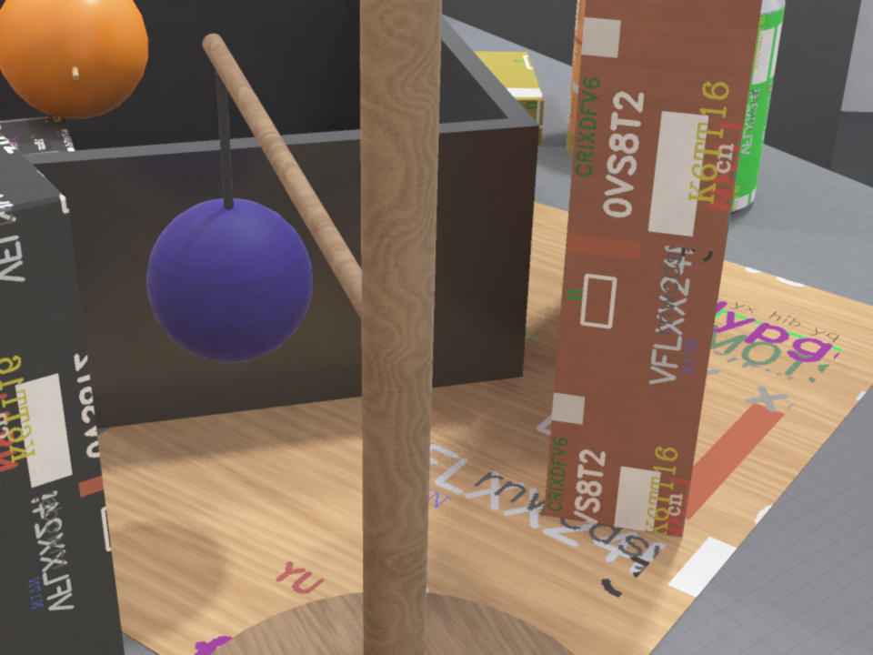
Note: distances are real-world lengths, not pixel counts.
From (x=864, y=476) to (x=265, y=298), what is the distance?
0.261 metres

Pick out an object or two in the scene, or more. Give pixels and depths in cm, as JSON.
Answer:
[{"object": "ball", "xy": [229, 280], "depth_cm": 42.8}]

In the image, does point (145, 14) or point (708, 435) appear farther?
point (145, 14)

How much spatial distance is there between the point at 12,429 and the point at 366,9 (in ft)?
0.368

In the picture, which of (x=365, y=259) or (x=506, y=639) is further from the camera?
(x=506, y=639)

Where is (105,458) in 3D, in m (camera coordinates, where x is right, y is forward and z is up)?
(-0.133, 0.532, -0.053)

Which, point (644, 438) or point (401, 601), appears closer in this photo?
point (401, 601)

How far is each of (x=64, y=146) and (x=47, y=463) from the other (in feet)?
1.237

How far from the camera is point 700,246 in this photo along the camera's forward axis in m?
0.437

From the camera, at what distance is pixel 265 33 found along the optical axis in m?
0.783

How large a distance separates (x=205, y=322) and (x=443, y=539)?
12.8cm

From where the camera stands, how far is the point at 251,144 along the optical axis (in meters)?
0.509

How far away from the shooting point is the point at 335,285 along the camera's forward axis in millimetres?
545

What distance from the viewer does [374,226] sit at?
0.969 ft

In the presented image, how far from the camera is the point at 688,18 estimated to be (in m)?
0.402

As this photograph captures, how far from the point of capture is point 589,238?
44.5cm

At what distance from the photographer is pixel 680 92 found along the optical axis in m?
0.414

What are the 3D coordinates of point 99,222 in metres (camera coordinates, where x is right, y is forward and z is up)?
(-0.129, 0.505, 0.040)
